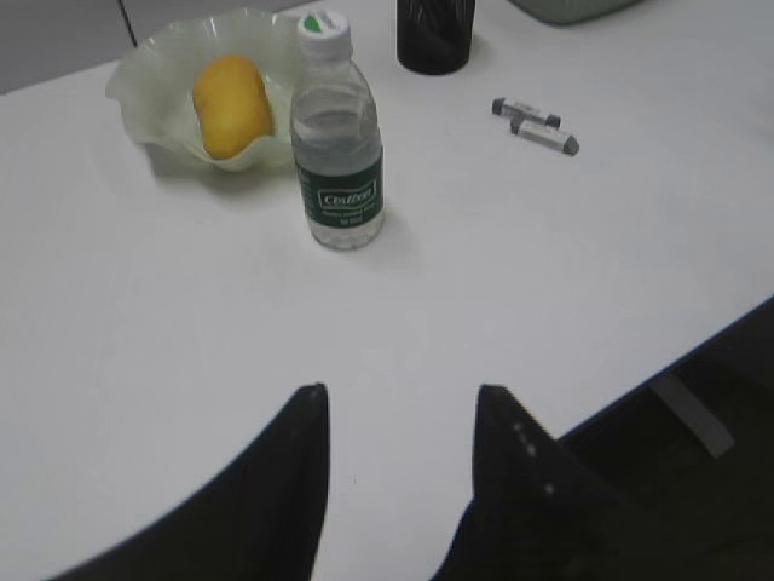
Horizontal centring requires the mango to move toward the right.
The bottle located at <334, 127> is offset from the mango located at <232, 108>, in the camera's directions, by 9.4 cm right, 4.3 cm down and 11.5 cm back.
